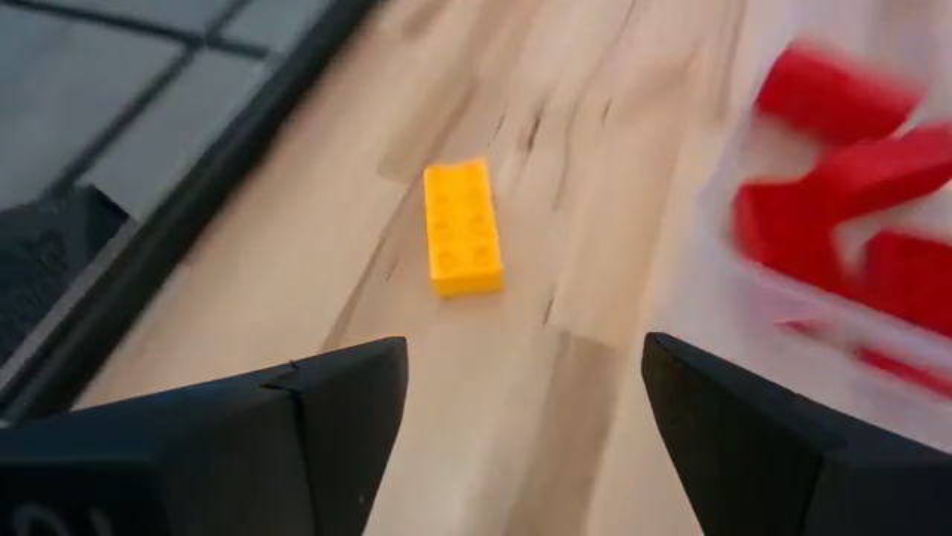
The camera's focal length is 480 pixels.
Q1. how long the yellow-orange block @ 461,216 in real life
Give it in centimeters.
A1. 6.5

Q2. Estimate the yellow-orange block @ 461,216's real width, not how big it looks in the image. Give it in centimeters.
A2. 3.2

